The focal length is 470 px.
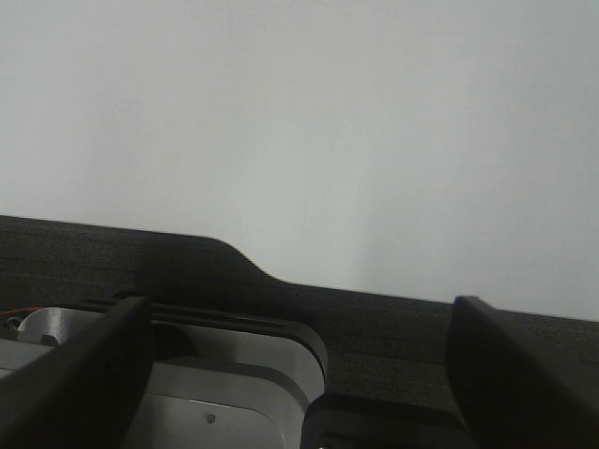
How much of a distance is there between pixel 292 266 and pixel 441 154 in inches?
4.79

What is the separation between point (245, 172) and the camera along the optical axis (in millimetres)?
319

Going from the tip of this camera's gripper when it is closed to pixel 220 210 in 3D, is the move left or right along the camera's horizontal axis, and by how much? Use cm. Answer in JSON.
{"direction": "left", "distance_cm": 5.5}

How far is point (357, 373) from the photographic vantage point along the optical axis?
3.818 ft

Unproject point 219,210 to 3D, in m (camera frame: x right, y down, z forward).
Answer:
(-0.055, 0.001, 0.321)

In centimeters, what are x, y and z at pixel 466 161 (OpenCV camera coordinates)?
(10.7, -3.0, 30.1)

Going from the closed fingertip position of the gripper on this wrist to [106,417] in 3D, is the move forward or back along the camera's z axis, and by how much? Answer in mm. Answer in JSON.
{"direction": "back", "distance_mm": 27}

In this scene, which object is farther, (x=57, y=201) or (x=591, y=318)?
(x=57, y=201)

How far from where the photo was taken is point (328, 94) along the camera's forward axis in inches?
12.32

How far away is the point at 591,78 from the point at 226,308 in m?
1.013

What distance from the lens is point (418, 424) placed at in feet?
0.885

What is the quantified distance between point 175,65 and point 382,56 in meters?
0.142

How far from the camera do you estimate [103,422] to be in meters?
0.093

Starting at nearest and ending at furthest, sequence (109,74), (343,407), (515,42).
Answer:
(343,407)
(515,42)
(109,74)

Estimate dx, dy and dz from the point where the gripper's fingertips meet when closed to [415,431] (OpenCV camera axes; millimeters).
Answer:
(65, 95, 146)

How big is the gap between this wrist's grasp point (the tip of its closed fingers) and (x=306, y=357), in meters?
0.675

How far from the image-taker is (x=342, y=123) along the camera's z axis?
1.022 ft

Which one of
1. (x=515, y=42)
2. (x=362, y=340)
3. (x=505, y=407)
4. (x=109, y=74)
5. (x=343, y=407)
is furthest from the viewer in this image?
(x=362, y=340)

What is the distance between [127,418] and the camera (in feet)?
0.342

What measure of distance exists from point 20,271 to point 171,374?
2.966 ft

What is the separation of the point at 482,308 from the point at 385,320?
42.75 inches

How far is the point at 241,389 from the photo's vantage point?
54.1 centimetres

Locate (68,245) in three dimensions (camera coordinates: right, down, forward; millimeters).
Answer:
(-593, 95, 1212)

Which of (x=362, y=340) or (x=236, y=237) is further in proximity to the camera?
(x=362, y=340)

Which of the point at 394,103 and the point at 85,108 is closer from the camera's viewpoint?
the point at 394,103

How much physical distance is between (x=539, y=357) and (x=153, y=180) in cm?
28.5

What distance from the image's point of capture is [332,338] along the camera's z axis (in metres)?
1.168
